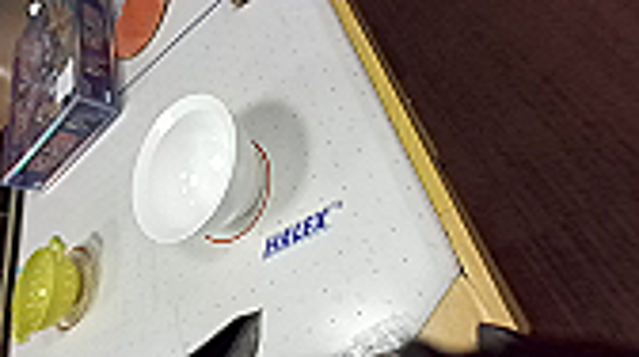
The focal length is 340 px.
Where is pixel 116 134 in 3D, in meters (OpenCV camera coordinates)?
(-0.325, -0.070, 0.550)

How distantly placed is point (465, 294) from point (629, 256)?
79.3cm

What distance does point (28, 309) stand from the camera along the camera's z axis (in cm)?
46.8

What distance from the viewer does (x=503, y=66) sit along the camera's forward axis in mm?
993

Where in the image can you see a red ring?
(268, 184)

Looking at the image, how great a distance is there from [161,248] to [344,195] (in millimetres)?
254

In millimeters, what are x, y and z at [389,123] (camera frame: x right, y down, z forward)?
(62, -48, 299)

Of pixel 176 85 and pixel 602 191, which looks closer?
pixel 176 85

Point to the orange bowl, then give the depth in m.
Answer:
[138,24], 0.583 m

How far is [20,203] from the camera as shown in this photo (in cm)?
67.8

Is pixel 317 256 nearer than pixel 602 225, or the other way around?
pixel 317 256

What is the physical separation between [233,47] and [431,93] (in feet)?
2.66

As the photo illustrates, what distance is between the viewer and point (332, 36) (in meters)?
0.36

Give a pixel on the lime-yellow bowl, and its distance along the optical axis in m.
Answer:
[43,294], 0.477 m

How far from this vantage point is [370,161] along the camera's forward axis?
0.30 metres

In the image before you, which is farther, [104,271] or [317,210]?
[104,271]

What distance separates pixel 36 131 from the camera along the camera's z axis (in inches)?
22.46

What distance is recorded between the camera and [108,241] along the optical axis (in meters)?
0.49

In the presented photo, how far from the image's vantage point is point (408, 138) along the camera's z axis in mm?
267

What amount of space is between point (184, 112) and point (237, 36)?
0.511ft
